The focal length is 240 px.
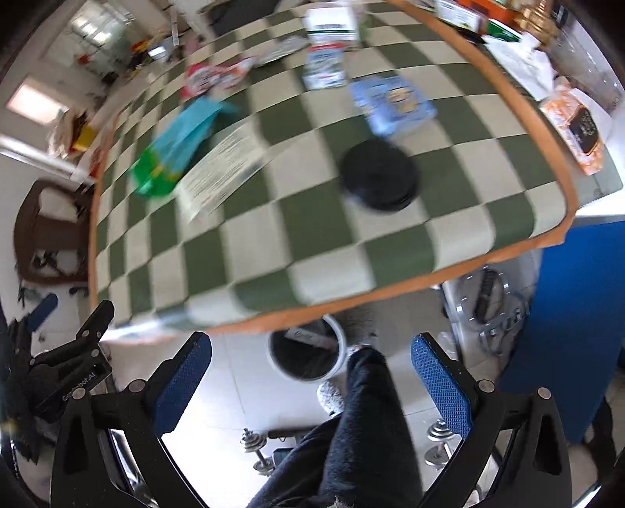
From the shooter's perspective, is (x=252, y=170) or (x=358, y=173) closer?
(x=358, y=173)

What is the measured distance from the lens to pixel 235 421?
3.301ft

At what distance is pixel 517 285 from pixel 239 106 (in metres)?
0.68

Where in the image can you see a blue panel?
(577, 332)

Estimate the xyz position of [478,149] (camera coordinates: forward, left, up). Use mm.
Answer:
(214, -203, 140)

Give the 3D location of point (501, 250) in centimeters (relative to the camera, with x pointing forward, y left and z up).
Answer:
(22.0, -22.7, 1.7)

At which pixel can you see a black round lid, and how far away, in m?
(379,180), 0.233 m

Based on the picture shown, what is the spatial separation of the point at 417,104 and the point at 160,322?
0.44 m

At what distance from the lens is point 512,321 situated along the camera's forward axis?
40.8 cm

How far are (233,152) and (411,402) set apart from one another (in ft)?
3.46

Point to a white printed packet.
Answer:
(222,172)

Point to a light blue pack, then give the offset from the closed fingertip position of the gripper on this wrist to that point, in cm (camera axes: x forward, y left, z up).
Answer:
(395, 104), offset (8.8, -9.5, 21.9)

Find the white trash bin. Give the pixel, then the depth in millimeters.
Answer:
[307,353], 862 millimeters

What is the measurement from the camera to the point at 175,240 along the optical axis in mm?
301

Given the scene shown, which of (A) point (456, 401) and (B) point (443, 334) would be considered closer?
(A) point (456, 401)

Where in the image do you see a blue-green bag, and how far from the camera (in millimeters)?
[175, 144], 283 millimeters

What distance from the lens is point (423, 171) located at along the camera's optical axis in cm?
22.9

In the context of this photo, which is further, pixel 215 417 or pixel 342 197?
pixel 215 417

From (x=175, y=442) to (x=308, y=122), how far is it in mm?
1845

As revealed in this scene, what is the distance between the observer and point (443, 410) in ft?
0.25

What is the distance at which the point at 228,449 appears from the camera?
99.9 cm

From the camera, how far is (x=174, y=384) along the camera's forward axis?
0.242 ft

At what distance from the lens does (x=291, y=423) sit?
94.1cm
